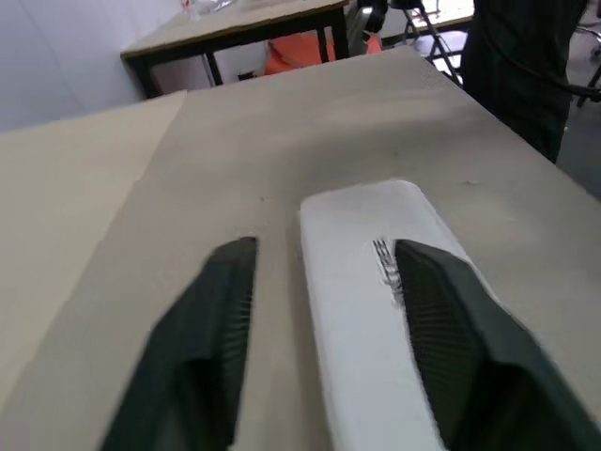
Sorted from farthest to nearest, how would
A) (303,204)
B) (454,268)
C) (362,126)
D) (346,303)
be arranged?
(362,126), (303,204), (346,303), (454,268)

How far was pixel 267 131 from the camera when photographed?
43.0 centimetres

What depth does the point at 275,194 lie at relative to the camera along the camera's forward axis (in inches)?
12.21

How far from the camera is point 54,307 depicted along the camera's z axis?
259mm

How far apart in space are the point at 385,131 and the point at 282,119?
139 mm

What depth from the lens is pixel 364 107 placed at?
428 mm

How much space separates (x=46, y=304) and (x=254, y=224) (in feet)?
0.527

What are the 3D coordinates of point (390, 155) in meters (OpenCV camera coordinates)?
(0.080, -0.063, 0.327)

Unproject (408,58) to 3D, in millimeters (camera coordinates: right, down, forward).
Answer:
(166, -257, 560)

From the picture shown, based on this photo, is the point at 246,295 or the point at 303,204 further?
the point at 303,204

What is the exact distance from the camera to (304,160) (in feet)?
1.150

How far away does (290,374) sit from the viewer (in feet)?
0.563

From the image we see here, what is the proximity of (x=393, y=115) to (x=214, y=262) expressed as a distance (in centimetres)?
36.2

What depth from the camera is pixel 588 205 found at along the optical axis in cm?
22.7

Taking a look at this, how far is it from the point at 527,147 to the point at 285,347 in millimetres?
253

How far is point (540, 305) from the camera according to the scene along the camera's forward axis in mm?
176

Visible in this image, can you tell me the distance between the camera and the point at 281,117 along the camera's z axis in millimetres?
453

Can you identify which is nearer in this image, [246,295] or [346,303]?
[246,295]

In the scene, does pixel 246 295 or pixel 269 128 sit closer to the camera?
pixel 246 295

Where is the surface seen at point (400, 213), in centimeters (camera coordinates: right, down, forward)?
(6.2, -0.8, 22.8)

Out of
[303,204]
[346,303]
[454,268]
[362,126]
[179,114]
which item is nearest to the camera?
[454,268]

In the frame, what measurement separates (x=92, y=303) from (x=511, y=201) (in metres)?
0.294
